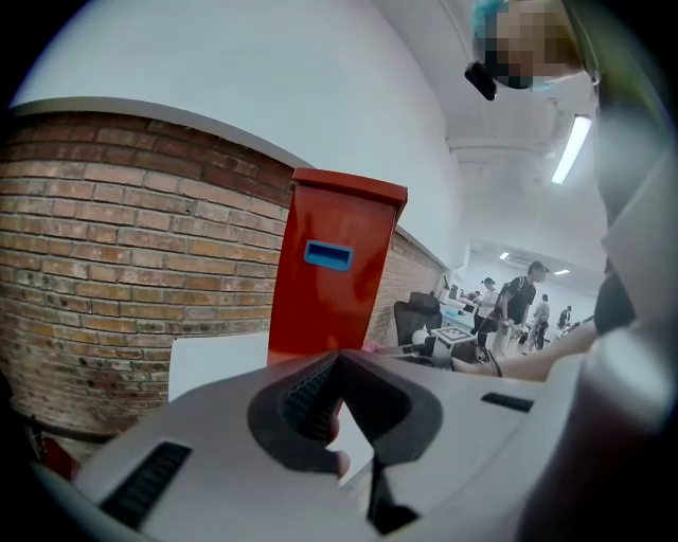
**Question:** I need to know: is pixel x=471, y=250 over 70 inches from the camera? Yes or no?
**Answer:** yes

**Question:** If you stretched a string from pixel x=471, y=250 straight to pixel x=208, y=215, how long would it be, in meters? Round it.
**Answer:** Somewhere around 4.16 meters.

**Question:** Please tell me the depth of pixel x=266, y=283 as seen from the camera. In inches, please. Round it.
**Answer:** Close to 24 inches.

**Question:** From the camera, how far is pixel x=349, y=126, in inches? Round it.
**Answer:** Approximately 20 inches.

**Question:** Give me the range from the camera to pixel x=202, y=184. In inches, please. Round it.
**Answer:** About 15 inches from the camera.

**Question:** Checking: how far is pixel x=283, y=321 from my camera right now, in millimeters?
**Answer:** 283 millimeters.

